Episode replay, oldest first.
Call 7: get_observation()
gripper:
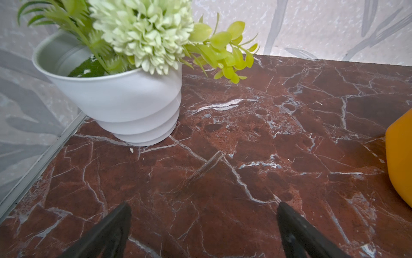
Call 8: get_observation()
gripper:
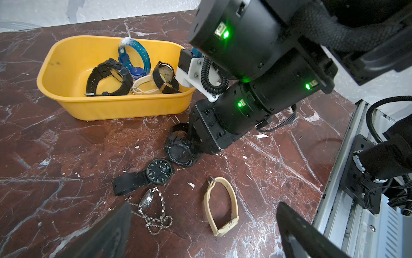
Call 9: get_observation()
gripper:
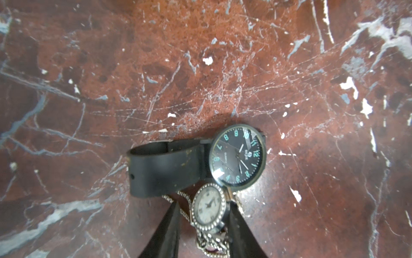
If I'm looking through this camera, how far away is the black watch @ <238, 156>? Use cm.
9.3
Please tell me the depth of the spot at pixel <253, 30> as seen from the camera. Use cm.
9.9
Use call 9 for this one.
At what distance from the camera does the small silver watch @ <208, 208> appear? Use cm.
8.8
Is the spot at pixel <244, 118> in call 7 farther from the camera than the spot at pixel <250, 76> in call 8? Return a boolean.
True
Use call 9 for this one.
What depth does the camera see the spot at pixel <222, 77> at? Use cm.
9.9
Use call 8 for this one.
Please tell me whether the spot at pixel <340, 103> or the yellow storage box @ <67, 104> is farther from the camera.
spot at pixel <340, 103>
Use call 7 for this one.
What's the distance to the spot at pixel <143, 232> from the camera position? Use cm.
14.6
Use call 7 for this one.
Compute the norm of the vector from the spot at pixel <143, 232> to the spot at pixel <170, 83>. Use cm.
14.2
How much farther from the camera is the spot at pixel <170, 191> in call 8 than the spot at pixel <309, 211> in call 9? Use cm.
11.5
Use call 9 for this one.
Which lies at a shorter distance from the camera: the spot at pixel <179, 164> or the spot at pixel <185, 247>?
spot at pixel <179, 164>
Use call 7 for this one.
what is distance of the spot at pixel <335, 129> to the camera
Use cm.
22.5
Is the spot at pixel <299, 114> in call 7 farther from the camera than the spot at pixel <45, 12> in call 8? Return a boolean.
False
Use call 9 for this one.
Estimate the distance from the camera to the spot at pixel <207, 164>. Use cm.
8.7
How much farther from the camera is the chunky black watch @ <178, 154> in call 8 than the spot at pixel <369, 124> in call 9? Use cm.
12.5
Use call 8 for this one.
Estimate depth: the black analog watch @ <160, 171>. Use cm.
23.0
